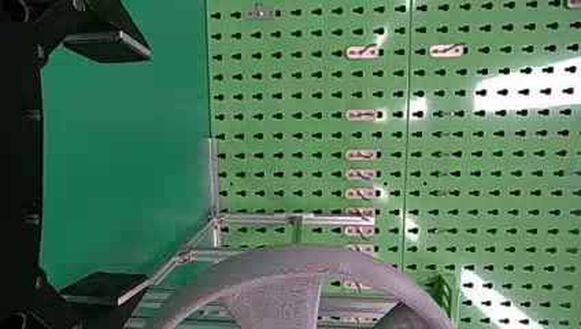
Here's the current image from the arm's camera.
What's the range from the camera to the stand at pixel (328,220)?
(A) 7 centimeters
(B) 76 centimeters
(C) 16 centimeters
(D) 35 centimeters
B
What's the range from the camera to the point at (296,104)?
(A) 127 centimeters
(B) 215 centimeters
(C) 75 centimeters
C
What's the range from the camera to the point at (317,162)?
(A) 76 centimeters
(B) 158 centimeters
A
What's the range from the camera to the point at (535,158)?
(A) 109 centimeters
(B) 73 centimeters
B
